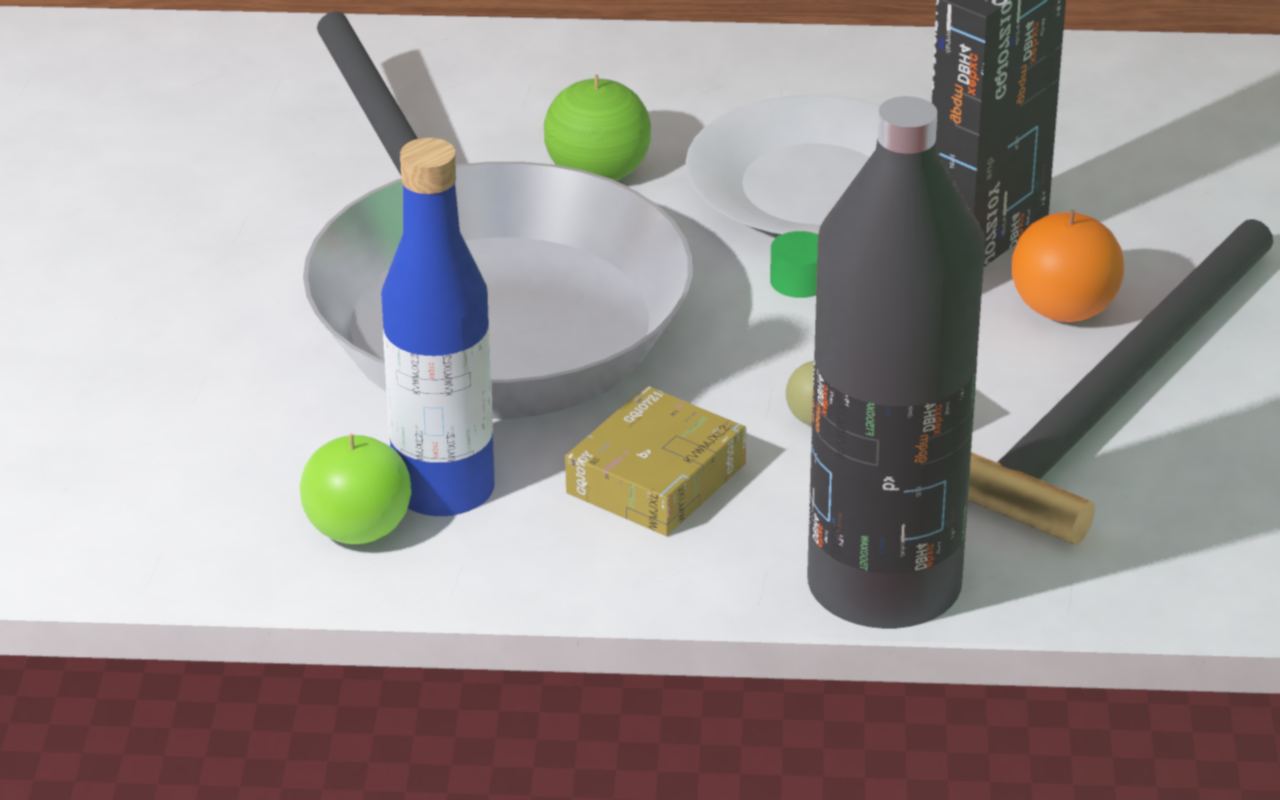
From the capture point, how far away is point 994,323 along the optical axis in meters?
2.166

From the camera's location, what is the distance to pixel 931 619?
1.938m

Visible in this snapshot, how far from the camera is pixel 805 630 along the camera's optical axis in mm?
1932

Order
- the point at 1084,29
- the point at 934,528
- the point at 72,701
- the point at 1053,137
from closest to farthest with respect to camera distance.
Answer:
1. the point at 934,528
2. the point at 1053,137
3. the point at 1084,29
4. the point at 72,701

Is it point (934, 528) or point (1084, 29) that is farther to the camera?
point (1084, 29)

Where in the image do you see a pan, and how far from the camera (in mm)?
[534,252], 2223 mm

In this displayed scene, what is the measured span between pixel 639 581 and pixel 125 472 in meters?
0.320

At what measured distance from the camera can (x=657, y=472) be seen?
1999mm

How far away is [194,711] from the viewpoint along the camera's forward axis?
282.5 centimetres

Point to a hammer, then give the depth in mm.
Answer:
(1101, 391), 2070 mm

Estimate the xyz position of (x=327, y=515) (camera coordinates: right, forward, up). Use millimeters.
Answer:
(-177, 1962, -65)

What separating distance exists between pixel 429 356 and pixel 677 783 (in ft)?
2.908

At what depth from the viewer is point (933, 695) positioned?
2.838m

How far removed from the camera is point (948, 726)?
2807mm

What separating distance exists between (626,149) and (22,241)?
0.395m

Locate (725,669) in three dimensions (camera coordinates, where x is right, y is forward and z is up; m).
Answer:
(0.048, 1.940, -0.151)

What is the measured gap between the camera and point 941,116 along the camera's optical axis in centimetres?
215.3

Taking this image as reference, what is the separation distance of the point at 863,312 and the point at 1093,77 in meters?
0.646

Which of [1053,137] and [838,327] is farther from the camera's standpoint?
[1053,137]
